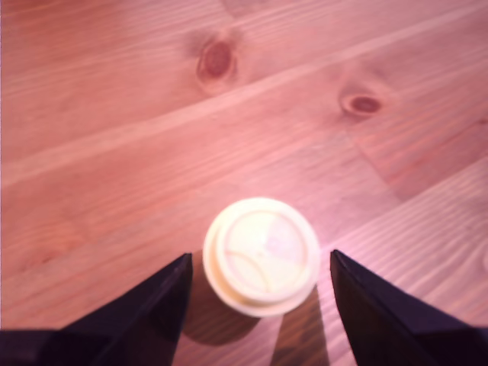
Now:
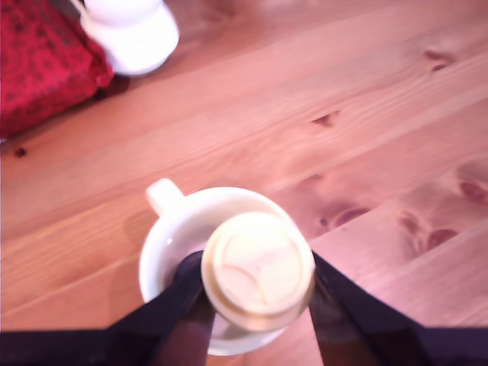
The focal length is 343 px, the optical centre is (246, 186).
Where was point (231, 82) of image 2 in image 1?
out of view
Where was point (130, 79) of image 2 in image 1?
out of view
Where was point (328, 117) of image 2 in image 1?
out of view
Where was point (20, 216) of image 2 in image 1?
out of view
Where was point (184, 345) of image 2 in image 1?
on the gripper
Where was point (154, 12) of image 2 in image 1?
out of view
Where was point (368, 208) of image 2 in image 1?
out of view
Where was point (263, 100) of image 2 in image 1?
out of view
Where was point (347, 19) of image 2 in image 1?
out of view
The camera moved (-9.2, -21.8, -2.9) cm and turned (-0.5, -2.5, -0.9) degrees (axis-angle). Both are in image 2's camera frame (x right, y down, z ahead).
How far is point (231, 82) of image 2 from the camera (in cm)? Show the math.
Match in image 1: out of view, so can't triangulate
Depth ≈ 32.0 cm
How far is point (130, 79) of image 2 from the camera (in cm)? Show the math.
Match in image 1: out of view, so can't triangulate
Depth ≈ 31.3 cm
